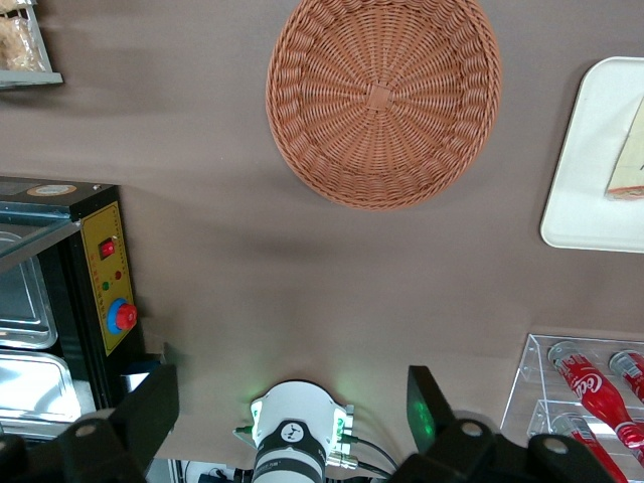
Q: Please verify whether the lens is less than 300 mm from the surface at (628,24). (yes/no)
A: No.
Q: Which is further off, the surface at (24,29) or the surface at (55,184)?
A: That's the surface at (55,184).
Q: What's the camera's distance to the surface at (74,253)?
A: It's 529 mm away.
Q: Compute the depth of the surface at (620,381) in camera coordinates.
A: Roughly 684 mm from the viewpoint.
Q: Which sits in front relative to the camera, the surface at (375,417) or the surface at (480,76)?
A: The closer one is the surface at (480,76).
Q: How far is the surface at (55,184) from the surface at (74,253)?
A: About 144 mm.
